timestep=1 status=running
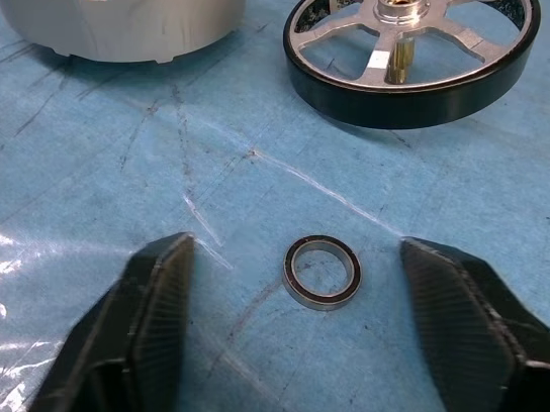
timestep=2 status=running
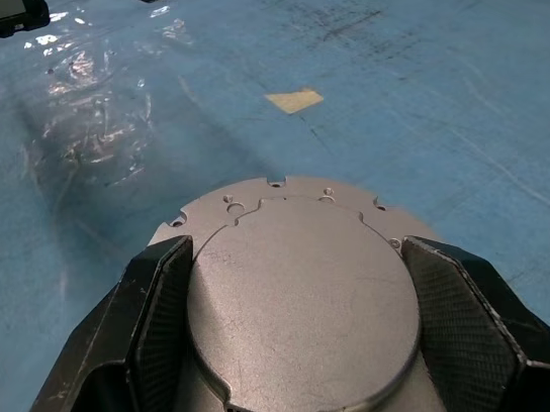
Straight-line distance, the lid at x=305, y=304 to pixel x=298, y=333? 0.3 inches.
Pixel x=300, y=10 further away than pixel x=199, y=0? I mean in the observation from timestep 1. Yes.
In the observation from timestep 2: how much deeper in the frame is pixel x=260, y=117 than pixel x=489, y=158 1.9 inches.
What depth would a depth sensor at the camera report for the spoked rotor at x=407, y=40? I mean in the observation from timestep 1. 5.1 inches.
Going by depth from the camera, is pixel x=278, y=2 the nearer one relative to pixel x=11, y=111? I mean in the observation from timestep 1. No.
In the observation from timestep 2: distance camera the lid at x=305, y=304 3.5 inches.
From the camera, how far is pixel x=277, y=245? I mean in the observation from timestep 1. 4.2 inches.
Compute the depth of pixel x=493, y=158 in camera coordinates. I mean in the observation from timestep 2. 7.2 inches.
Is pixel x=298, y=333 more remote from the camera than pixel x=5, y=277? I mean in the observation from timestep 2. No.
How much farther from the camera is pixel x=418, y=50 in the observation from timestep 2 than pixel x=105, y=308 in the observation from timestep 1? 7.4 inches.
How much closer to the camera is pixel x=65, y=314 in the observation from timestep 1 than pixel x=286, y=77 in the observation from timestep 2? 6.5 inches.
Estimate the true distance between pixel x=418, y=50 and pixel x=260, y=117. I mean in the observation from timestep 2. 4.4 inches.
